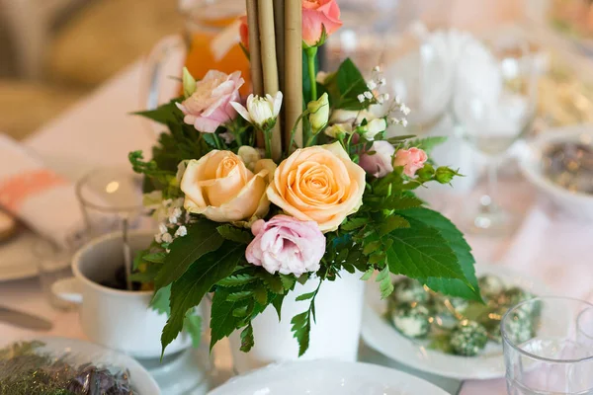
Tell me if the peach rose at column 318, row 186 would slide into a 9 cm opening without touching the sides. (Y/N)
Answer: Y
